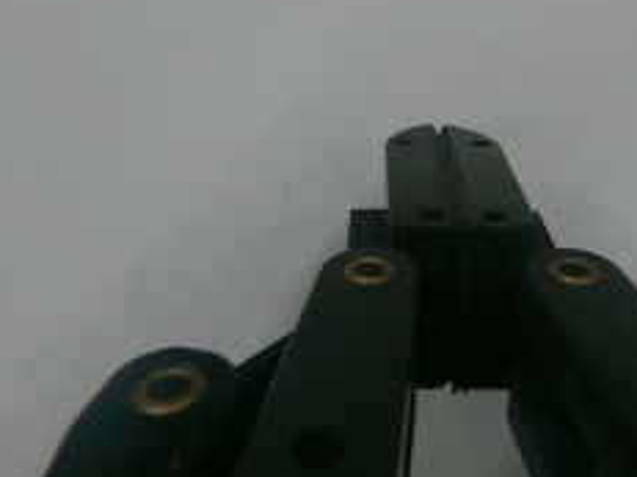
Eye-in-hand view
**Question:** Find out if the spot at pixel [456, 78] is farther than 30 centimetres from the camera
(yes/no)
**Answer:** no

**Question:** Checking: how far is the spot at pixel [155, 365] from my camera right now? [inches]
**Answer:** 2.6

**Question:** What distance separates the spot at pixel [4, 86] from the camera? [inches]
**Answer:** 6.3

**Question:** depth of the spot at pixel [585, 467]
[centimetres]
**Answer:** 6.1

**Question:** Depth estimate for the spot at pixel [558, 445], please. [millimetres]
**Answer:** 67

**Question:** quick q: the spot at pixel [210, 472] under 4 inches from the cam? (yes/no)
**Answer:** yes

